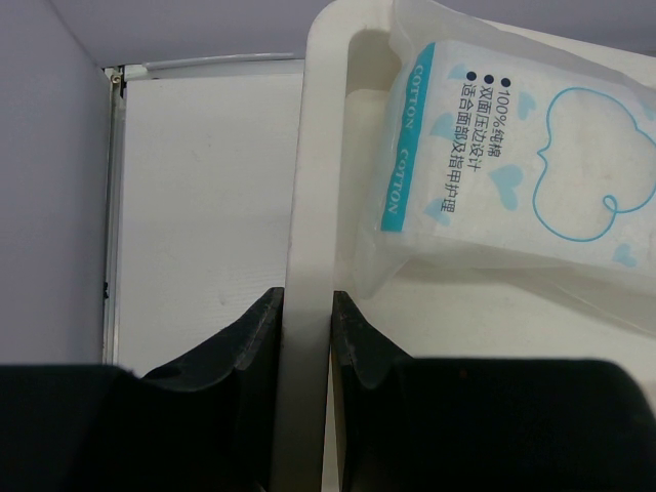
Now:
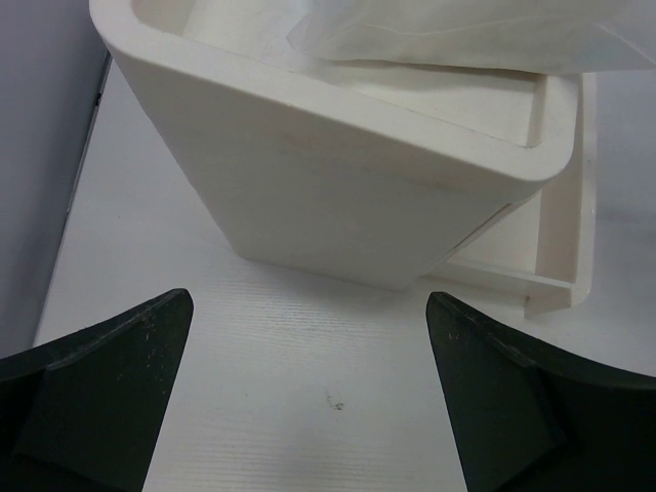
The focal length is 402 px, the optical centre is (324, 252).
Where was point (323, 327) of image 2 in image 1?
out of view
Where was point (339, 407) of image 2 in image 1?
out of view
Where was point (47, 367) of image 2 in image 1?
on the gripper
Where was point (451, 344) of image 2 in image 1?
on the gripper
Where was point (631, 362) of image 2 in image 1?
out of view
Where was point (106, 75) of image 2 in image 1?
[108, 279]
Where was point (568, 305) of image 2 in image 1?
out of view
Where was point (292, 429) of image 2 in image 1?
out of view
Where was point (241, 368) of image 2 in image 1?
out of view
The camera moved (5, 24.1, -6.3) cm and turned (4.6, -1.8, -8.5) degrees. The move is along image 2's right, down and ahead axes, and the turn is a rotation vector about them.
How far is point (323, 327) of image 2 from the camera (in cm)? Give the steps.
Match in image 1: out of view, so can't triangulate
Estimated depth ~ 38.6 cm
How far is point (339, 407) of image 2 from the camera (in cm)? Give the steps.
Match in image 1: out of view, so can't triangulate
Estimated depth ~ 36.6 cm
